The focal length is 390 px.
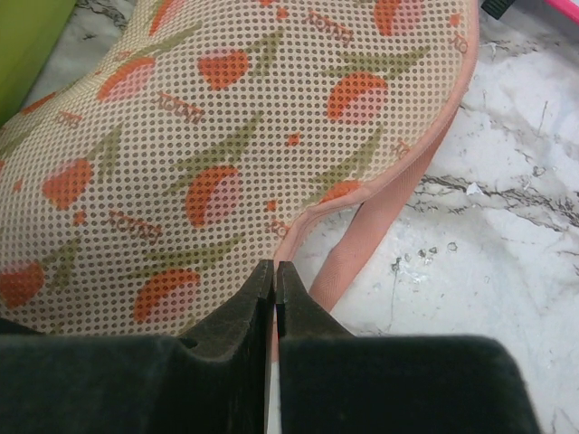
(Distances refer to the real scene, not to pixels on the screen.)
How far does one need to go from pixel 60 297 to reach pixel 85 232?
0.029 metres

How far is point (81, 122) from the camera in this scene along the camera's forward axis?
17.0 cm

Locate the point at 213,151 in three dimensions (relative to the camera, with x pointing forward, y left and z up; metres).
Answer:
(0.167, 0.032, 0.028)

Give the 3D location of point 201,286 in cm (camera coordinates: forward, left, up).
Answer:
(16.8, 3.8, -3.0)

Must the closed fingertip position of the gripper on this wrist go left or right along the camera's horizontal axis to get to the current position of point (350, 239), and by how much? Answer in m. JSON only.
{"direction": "right", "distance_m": 0.041}

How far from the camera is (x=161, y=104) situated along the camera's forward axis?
0.164 metres

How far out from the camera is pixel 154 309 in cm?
16.6

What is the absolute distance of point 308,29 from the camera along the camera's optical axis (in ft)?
0.553

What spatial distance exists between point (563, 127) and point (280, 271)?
21.9cm

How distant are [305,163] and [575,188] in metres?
0.182

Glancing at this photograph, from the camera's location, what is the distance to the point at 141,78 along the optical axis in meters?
0.168

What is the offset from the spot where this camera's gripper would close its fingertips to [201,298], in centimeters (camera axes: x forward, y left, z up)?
(1.9, 3.2, -1.6)

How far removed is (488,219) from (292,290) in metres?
0.175

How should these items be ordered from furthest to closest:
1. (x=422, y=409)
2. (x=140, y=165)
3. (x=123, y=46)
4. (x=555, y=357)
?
(x=555, y=357) → (x=123, y=46) → (x=140, y=165) → (x=422, y=409)

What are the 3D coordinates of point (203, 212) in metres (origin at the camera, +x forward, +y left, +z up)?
(0.168, 0.037, 0.002)

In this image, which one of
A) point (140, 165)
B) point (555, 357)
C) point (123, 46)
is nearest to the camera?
point (140, 165)

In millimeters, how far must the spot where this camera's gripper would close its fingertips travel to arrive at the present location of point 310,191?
43

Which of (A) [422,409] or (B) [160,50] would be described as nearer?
(A) [422,409]

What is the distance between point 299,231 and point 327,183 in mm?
25

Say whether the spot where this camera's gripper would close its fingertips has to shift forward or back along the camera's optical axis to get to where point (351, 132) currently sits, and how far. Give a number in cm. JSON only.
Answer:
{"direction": "forward", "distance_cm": 2.5}

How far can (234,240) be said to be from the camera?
0.561ft

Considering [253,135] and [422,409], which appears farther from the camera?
[253,135]

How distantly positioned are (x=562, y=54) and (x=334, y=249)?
189 millimetres

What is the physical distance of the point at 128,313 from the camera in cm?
16.5

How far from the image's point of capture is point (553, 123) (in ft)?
0.787

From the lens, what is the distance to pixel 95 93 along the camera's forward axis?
17.5 cm

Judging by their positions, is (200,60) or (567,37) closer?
(200,60)
